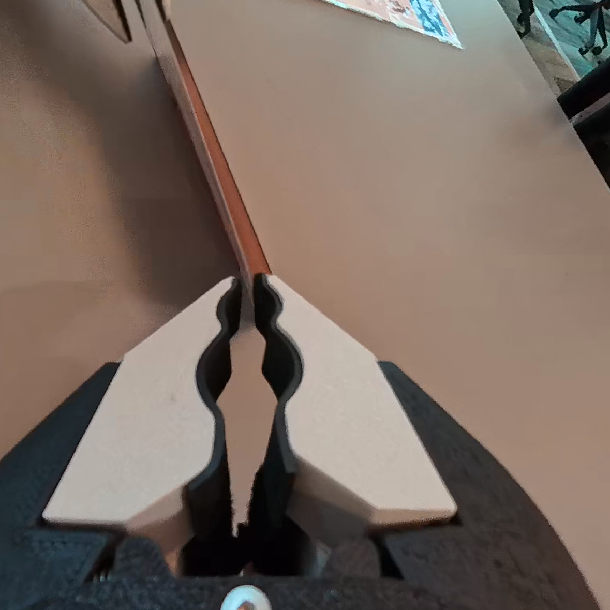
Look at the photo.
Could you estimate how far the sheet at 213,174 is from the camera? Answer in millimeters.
Its depth is about 183 mm.
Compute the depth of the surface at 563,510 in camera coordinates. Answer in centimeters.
I'd estimate 30.1 cm.
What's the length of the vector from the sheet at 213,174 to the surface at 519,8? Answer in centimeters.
I'd say 378.9 cm.
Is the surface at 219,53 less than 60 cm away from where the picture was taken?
yep
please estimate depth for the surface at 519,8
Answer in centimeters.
312.3 cm.
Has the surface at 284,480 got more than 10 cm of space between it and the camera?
nope
